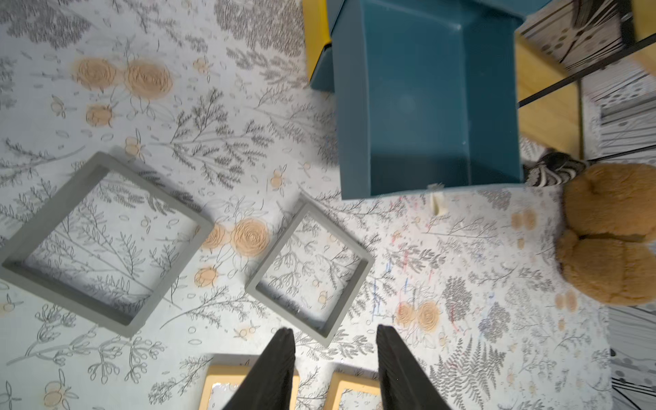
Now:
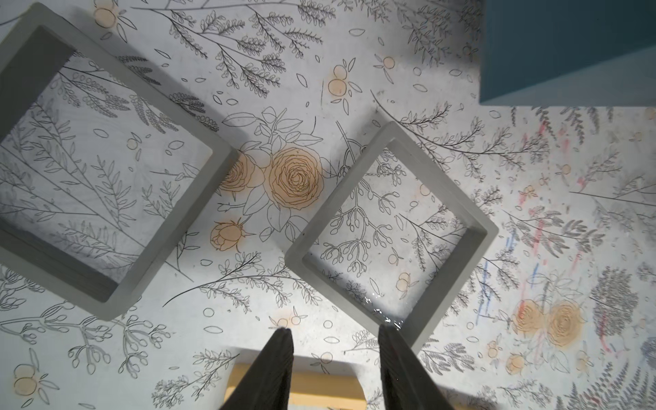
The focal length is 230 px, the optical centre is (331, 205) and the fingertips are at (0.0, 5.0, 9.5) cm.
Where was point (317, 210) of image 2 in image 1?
[265, 256]
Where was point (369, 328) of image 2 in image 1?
[304, 330]
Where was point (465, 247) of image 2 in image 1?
[359, 272]
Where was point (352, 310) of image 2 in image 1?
[292, 318]
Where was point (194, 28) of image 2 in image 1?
[188, 153]
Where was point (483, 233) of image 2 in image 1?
[367, 263]
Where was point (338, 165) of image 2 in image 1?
[278, 227]
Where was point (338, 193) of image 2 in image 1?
[278, 244]
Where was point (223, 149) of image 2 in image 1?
[205, 222]
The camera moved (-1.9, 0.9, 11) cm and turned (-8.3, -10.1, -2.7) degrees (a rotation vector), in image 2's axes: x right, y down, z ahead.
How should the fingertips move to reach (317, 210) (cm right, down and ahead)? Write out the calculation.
In image 1: (265, 256)
Lens distortion: small, but non-square pixels can throw off triangulation
Depth ≈ 15.7 cm
Right of the camera = (x - centre x) · depth / focal length = (317 - 331) · 15.7 / 230 = -1.0 cm
Down from the camera = (y - centre y) · depth / focal length = (210 - 205) · 15.7 / 230 = 0.3 cm
Offset = (right, down, depth) - fingertips = (-1.0, 0.3, 15.7) - (0.0, 5.0, 9.5) = (-1.0, -4.7, 6.2) cm
Between the fingers? no
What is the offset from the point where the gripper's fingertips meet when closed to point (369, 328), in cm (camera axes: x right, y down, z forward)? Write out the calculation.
In image 1: (304, 330)
Lens distortion: small, but non-square pixels can throw off triangulation
Depth ≈ 15.6 cm
Right of the camera ≈ 2.6 cm
Down from the camera ≈ 7.8 cm
Offset = (right, down, depth) - fingertips = (2.6, 7.8, 15.6) - (0.0, 5.0, 9.5) = (2.6, 2.8, 6.1) cm
Between the fingers? no
